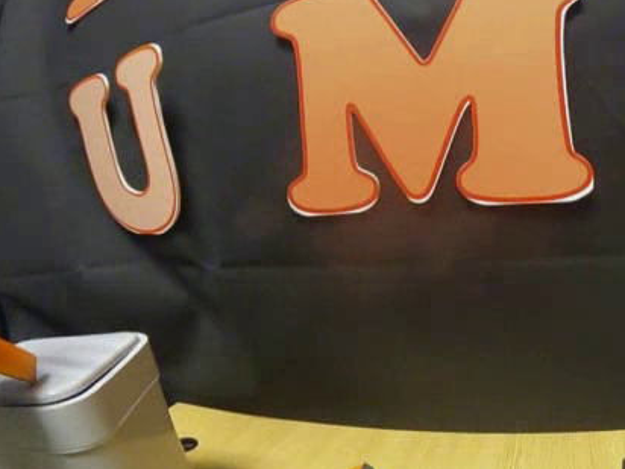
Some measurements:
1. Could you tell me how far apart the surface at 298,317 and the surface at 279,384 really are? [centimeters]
~14.2 cm
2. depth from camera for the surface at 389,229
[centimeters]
~58.9 cm
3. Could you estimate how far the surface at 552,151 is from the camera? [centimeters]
~48.4 cm
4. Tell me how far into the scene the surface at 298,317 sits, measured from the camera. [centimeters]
~67.7 cm
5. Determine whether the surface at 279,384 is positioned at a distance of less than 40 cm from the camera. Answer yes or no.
No
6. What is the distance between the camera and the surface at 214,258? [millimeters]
~712 mm
